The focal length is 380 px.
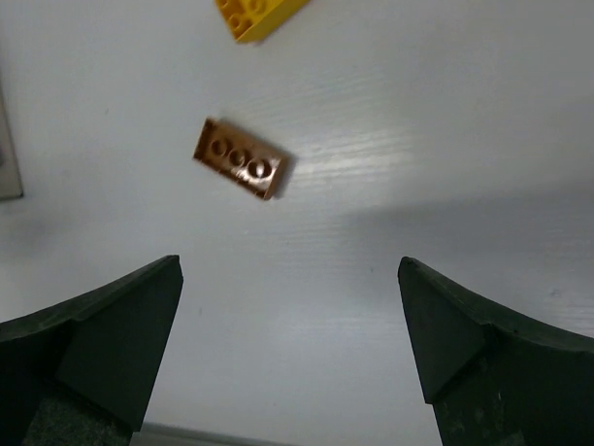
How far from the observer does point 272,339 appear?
0.925 ft

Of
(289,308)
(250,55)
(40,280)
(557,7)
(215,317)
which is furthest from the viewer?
(40,280)

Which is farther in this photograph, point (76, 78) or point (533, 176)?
point (76, 78)

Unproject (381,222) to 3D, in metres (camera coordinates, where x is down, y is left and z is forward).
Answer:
(-0.001, -0.052, 0.234)

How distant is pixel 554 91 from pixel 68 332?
0.739ft

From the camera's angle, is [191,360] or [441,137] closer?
[441,137]

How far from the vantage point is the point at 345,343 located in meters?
0.258

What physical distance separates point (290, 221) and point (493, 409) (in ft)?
0.634

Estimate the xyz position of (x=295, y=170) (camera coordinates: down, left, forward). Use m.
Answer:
(-0.035, 0.001, 0.251)

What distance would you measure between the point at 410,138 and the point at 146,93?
0.660 feet

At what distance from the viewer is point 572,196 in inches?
7.52

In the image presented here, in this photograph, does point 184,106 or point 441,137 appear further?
point 184,106

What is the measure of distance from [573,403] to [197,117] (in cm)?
26.8

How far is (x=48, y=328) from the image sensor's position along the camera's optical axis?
0.079m

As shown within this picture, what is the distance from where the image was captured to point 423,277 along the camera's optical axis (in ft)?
0.391

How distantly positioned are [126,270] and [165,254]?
49mm

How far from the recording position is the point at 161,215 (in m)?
0.304

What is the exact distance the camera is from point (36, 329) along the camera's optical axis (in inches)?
3.07

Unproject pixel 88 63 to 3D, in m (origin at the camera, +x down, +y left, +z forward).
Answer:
(-0.130, 0.170, 0.309)

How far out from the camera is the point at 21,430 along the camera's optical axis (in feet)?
0.233

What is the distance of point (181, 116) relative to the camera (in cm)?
28.0

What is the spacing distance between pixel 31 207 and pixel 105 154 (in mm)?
118

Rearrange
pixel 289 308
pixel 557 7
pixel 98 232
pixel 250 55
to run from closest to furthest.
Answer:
1. pixel 557 7
2. pixel 250 55
3. pixel 289 308
4. pixel 98 232
